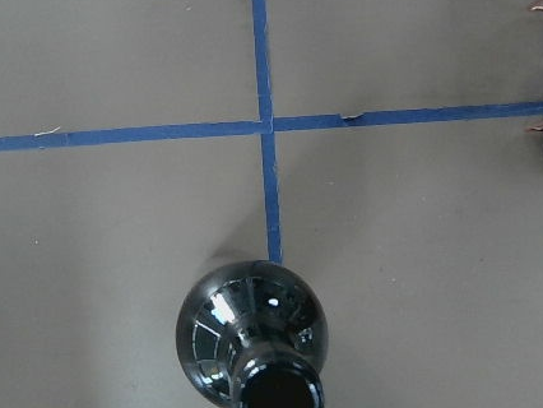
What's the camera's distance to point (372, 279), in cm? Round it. Somewhere near 43cm.
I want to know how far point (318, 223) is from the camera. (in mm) Approximately 428mm.
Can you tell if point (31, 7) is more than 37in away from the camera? no
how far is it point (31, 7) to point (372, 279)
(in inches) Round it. Approximately 12in.
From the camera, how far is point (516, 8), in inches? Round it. I'd estimate 18in.
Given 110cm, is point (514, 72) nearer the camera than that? yes
